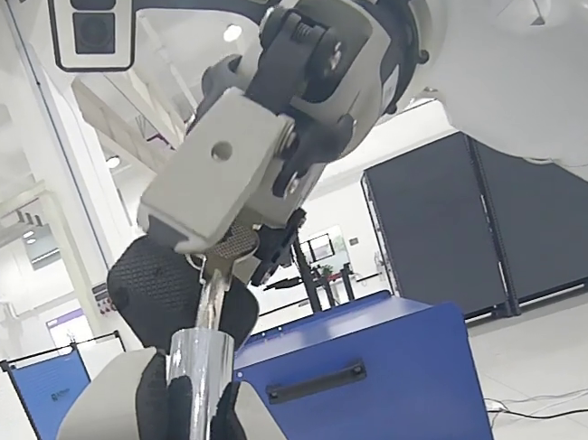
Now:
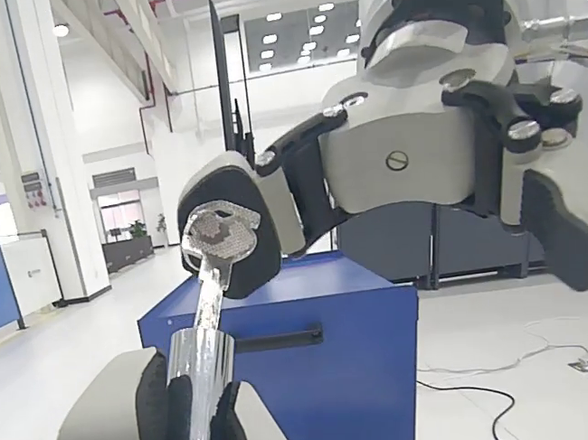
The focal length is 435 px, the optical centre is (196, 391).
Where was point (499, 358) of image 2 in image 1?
out of view
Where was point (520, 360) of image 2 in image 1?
out of view
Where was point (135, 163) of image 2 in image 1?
hidden
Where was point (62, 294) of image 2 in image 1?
hidden
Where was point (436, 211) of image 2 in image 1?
[497, 238]
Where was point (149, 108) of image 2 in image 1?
hidden
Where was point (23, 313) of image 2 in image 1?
hidden
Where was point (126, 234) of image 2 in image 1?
hidden
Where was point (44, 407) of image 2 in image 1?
out of view
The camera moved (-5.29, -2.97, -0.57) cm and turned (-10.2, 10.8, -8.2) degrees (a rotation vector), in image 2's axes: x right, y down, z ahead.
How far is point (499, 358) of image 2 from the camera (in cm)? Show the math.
Match in image 1: out of view, so can't triangulate
Depth by eye ≈ 233.8 cm
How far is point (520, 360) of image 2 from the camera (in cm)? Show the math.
Match in image 1: out of view, so can't triangulate
Depth by eye ≈ 226.9 cm
